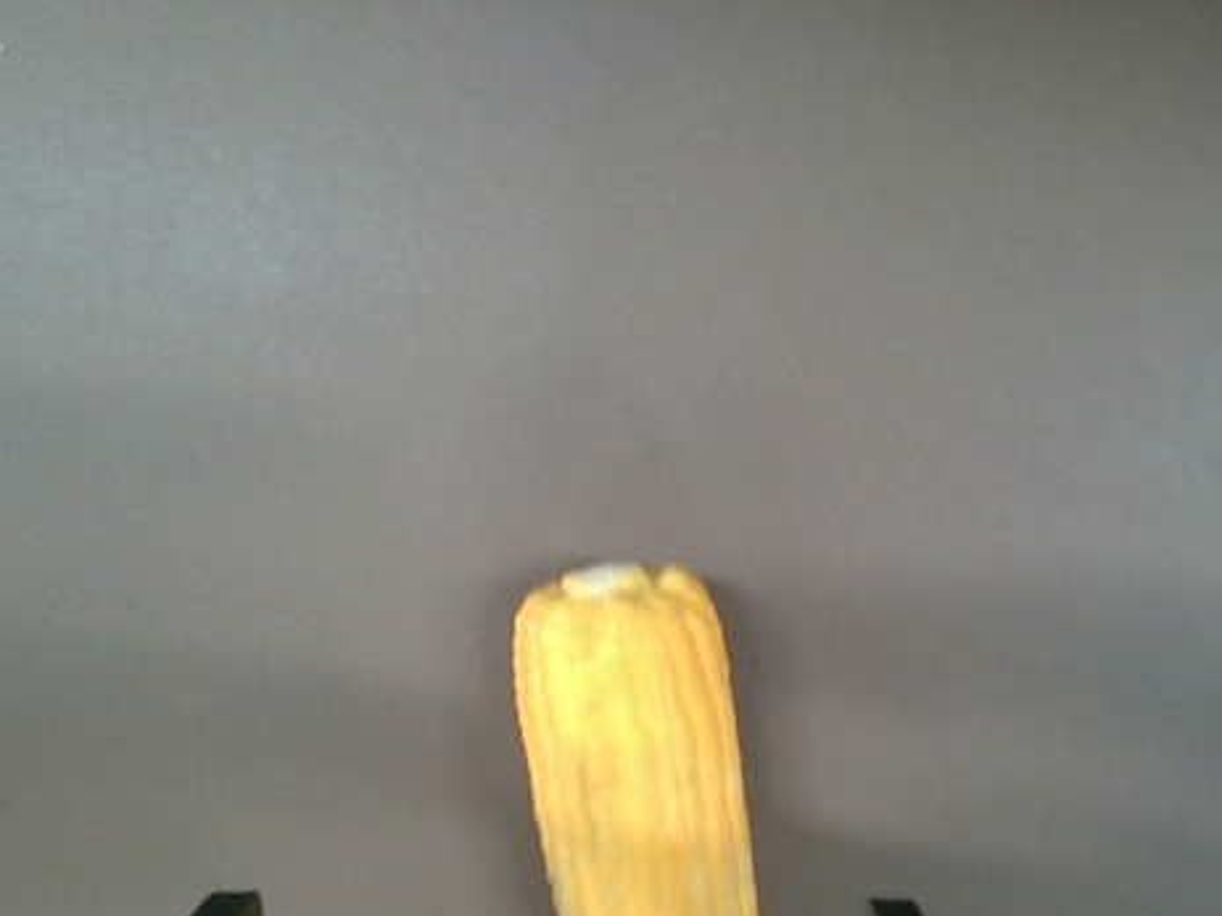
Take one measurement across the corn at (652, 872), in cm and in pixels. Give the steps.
Actual size ~ 4.7 cm
Opposite edges: (553, 887), (749, 859)
Apparent size = sqrt((749 - 553)**2 + (887 - 859)**2) = 198 px
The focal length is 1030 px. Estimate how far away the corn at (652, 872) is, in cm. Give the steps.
Depth = focal length * actual size / apparent size = 1030 * 4.7 / 198 = 24.4 cm
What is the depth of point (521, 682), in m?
0.24
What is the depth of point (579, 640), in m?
0.23
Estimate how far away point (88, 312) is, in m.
0.27
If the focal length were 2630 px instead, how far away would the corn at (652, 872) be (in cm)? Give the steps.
Depth = focal length * actual size / apparent size = 2630 * 4.7 / 198 = 62.4 cm
